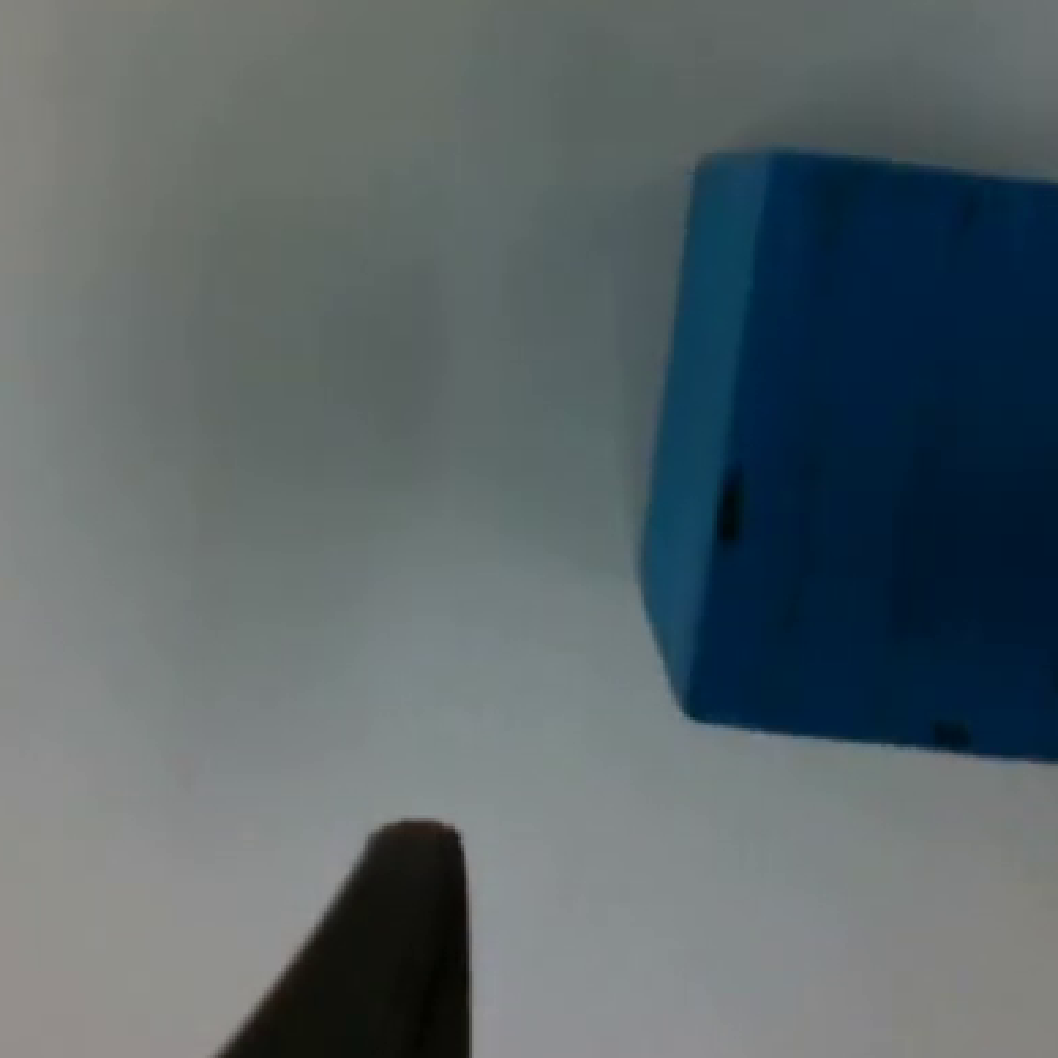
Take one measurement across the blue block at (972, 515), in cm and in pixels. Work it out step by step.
Actual size: about 4.9 cm
Opposite edges: (943, 752), (1014, 178)
Size in the image = sqrt((1014 - 943)^2 + (752 - 178)^2) = 578 px
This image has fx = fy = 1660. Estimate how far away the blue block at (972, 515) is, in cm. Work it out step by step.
Depth = focal length * actual size / size in the image = 1660 * 4.9 / 578 = 14.1 cm
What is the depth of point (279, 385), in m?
0.193
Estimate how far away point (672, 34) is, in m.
0.189
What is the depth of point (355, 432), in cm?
19.4
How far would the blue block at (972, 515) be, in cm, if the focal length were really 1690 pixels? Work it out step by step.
Depth = focal length * actual size / size in the image = 1690 * 4.9 / 578 = 14.3 cm
